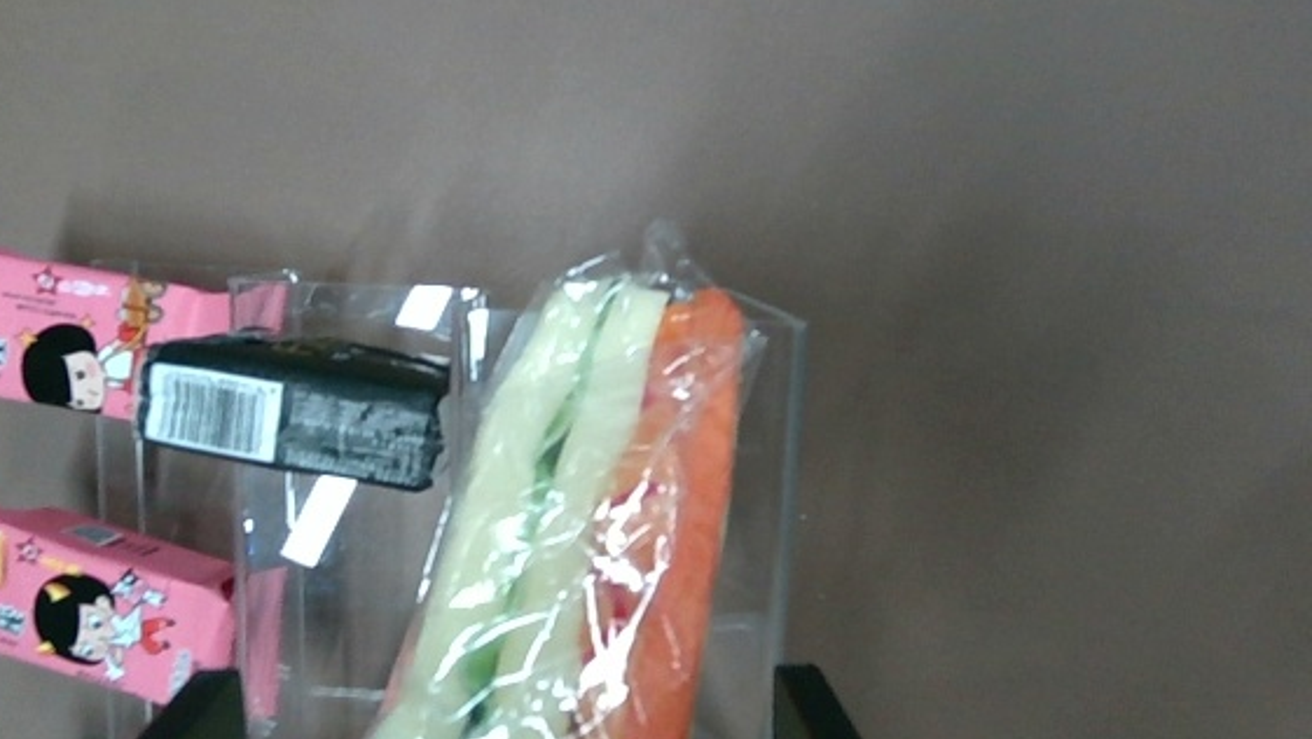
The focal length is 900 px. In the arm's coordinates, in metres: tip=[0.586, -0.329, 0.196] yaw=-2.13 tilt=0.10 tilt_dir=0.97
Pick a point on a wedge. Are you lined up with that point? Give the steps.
Wedge: pixel (567, 597)
Spot straight below the gripper: (517, 675)
Gap right in the picture ≈ 0.010 m
Gap up in the picture ≈ 0.016 m
Picture right, in the arm's axes = (cos(yaw), sin(yaw)) = (cos(-2.13), sin(-2.13)) = (-0.531, -0.848)
Picture up, in the arm's axes = (-sin(yaw), cos(yaw)) = (0.848, -0.531)
Move = gap right * picture right + gap up * picture up = 0.010 * (-0.531, -0.848) + 0.016 * (0.848, -0.531) = (0.008, -0.017) m
Target = tip + move = (0.586, -0.329) + (0.008, -0.017) = (0.594, -0.346) m
Distance to move = sqrt(0.008^2 + (-0.017)^2) = 0.019 m
Lined up (within 0.02 m)? 0.019 < 0.02, so yes
